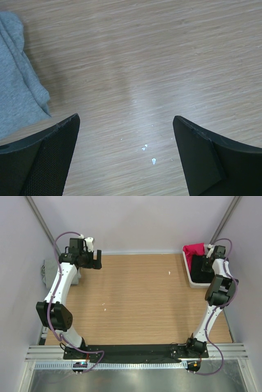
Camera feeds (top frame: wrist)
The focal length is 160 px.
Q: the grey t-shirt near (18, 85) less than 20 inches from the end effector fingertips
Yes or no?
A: yes
